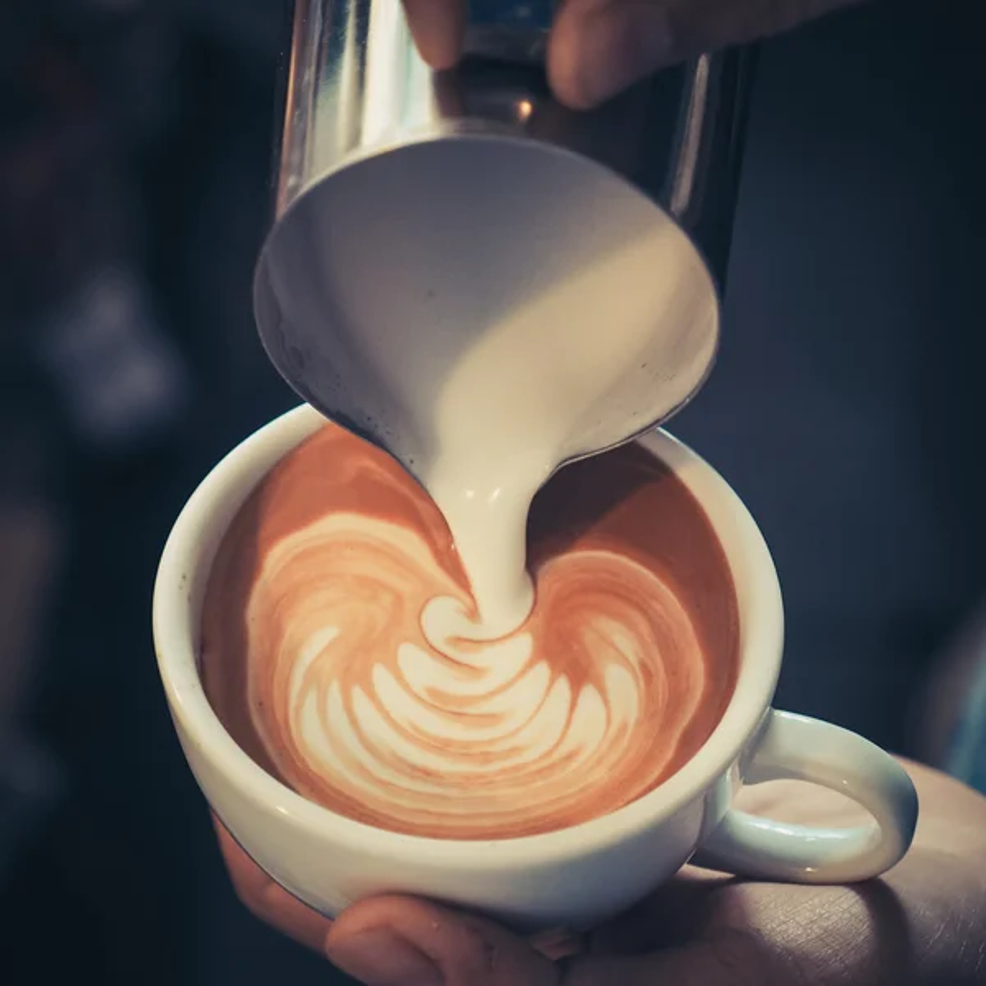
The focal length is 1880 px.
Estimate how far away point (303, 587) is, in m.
0.346
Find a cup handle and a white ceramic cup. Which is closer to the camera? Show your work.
Cup handle: at (809, 842), depth: about 33.9 cm
White ceramic cup: at (569, 855), depth: about 29.0 cm
Depths: 29.0 < 33.9
Closer to the camera: white ceramic cup
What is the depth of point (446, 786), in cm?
32.5
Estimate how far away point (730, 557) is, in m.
0.335
